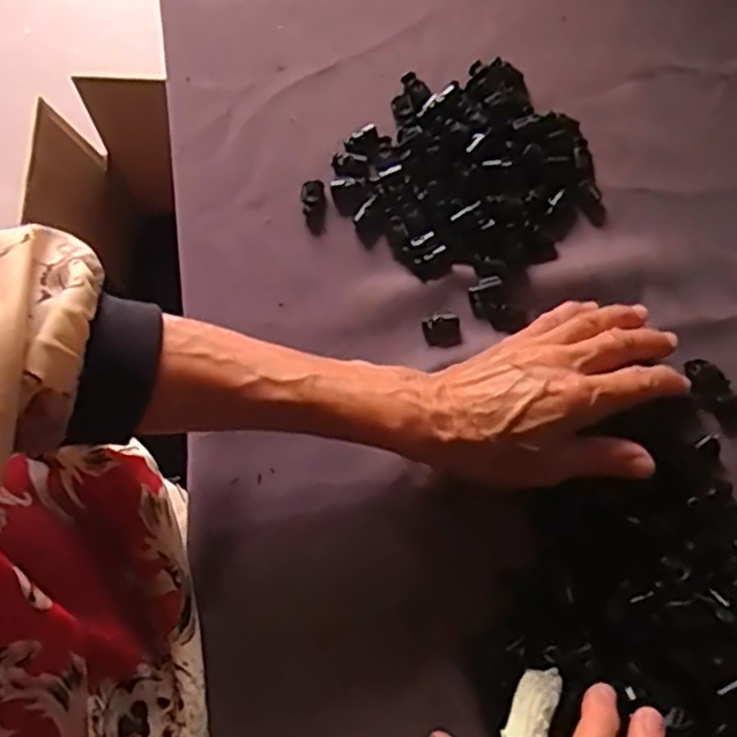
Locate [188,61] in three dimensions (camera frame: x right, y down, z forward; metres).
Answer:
(-0.110, -0.187, 0.456)

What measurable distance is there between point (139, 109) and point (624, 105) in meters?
0.47

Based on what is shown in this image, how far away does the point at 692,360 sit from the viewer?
1.365 ft

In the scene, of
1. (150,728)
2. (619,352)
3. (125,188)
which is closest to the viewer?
(150,728)

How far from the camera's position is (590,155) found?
446 millimetres

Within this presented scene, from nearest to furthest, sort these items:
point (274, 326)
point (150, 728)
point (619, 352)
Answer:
point (150, 728) < point (619, 352) < point (274, 326)

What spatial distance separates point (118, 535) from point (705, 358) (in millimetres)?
327

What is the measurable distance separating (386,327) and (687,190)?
7.96 inches

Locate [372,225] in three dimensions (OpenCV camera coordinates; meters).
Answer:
(0.002, -0.083, 0.435)

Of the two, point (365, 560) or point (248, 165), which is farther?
point (248, 165)

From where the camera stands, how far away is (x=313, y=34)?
1.531ft

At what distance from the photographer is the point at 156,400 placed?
1.082ft

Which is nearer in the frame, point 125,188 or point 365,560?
point 365,560

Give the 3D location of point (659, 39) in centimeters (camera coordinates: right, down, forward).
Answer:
(18.3, -20.7, 47.0)

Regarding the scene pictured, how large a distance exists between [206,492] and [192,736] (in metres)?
0.12

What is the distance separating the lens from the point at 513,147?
438mm

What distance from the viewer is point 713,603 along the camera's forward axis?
38.0 cm

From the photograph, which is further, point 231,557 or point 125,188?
point 125,188

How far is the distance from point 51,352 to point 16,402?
0.076 ft

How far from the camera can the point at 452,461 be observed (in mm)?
355

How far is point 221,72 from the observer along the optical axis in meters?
0.46

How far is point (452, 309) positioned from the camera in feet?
1.39

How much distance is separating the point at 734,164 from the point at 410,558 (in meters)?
0.31
